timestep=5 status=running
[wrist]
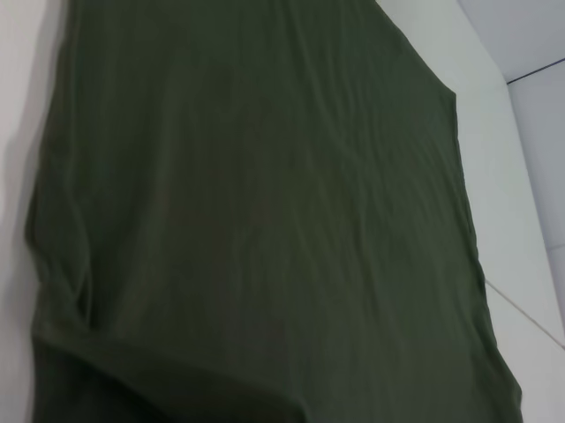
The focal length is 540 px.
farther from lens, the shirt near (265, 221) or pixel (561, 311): pixel (561, 311)
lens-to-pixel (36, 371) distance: 19.0 centimeters
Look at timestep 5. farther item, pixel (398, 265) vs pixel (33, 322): pixel (398, 265)
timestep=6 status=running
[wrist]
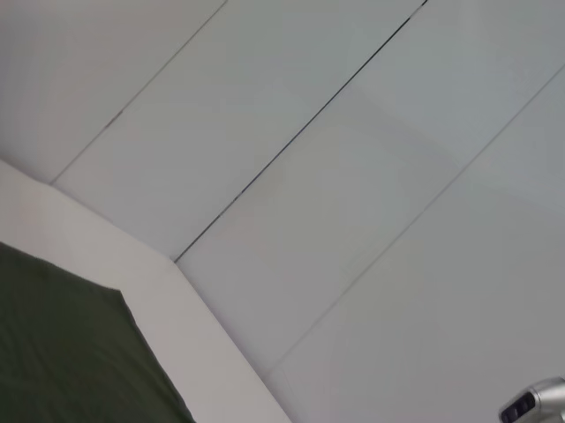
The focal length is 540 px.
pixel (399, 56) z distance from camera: 126.5 centimeters
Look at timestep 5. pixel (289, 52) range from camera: 40.6 centimeters
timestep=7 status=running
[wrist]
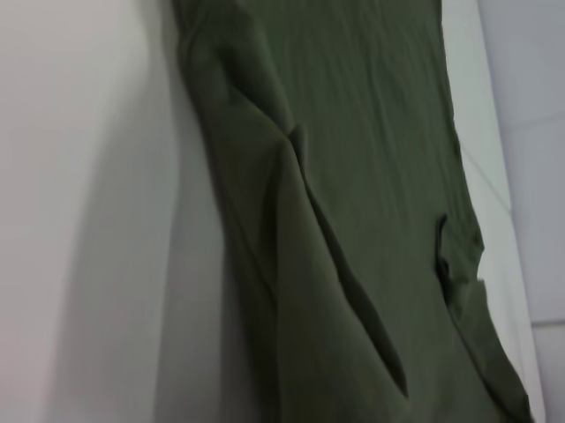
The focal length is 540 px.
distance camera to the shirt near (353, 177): 37.9 centimeters
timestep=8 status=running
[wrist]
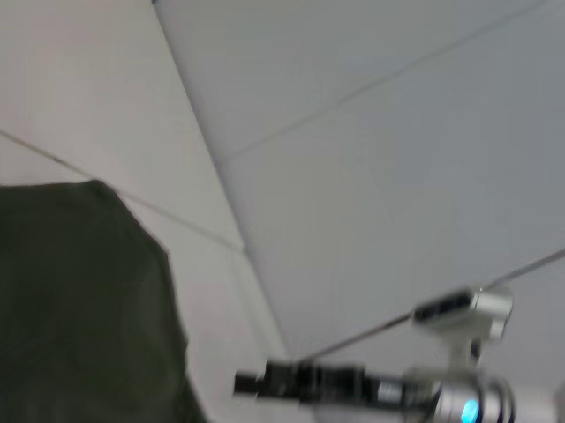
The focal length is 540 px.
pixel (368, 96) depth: 91.2 centimeters
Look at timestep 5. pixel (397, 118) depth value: 54.5 centimeters
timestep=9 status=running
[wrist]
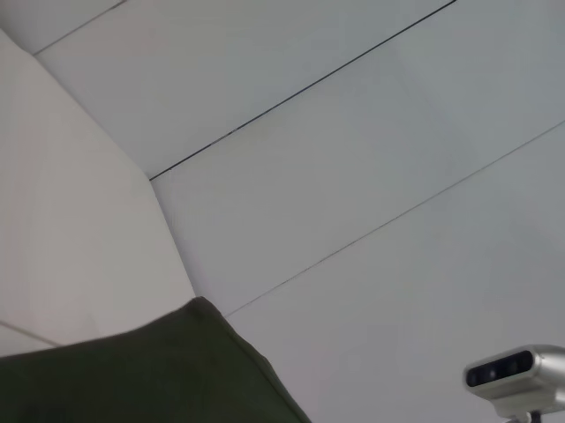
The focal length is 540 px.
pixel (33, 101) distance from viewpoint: 78.4 centimeters
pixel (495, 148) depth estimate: 100.1 centimeters
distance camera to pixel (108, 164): 96.7 centimeters
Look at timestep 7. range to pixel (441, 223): 54.3 centimeters
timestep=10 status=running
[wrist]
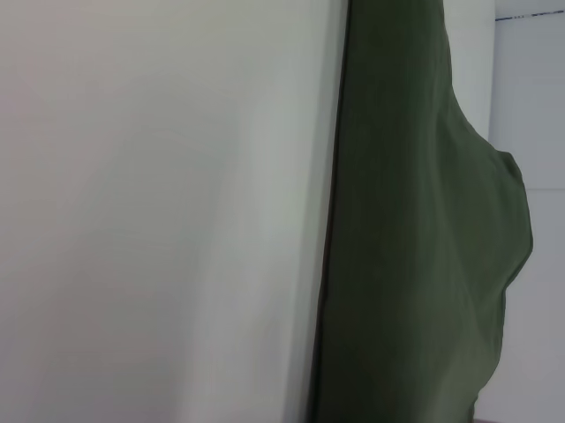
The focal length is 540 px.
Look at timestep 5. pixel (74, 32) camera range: 25.1 centimeters
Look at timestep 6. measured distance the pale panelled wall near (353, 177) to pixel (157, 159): 42.6 centimeters
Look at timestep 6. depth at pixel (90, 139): 101.8 centimeters
